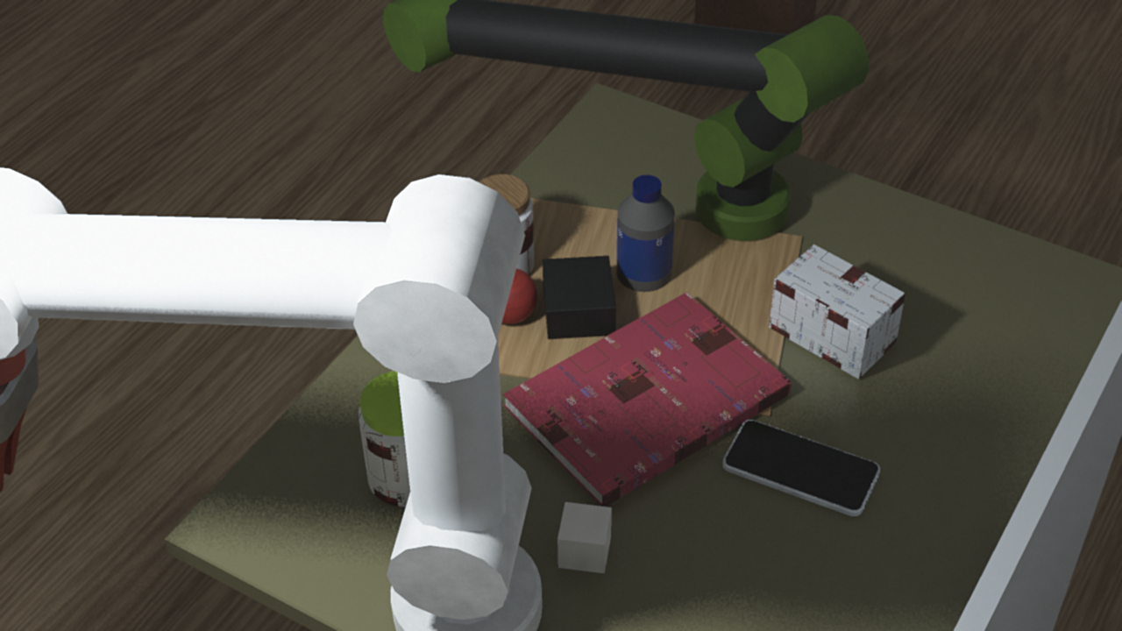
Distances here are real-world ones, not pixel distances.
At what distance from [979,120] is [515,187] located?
1.748m

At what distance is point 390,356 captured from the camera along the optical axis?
3.844 ft

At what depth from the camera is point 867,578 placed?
1499 millimetres

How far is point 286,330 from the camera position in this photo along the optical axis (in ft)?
9.301

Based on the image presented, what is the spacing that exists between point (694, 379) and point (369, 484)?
34.0cm

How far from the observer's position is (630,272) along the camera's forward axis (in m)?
1.748

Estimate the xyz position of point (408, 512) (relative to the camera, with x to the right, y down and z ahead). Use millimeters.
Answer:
(-127, 164, 1375)

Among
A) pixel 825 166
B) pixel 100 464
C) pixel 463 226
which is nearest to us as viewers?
pixel 463 226

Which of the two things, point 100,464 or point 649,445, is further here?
point 100,464

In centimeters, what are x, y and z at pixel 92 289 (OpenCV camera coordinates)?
(-34.1, -1.9, 119.9)

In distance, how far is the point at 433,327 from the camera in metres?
1.143

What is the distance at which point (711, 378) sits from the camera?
164.9cm

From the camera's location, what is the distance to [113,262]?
119.1 cm

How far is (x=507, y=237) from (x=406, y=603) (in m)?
0.416

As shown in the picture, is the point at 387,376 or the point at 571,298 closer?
the point at 387,376

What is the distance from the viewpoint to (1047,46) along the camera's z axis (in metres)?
3.387

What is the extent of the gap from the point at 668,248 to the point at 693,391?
17.6 centimetres
